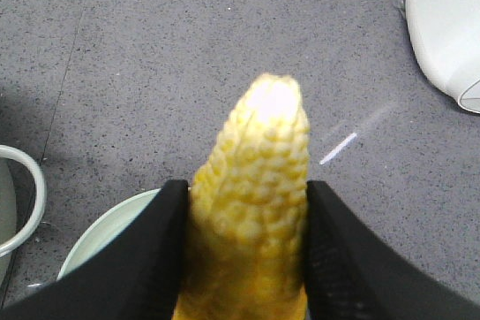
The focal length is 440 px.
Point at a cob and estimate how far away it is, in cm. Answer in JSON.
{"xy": [246, 219], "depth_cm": 10.2}
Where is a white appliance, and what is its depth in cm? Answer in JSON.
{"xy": [468, 0], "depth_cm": 48.9}
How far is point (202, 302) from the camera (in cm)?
10.9
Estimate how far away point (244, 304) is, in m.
0.106
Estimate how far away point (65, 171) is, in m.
0.407
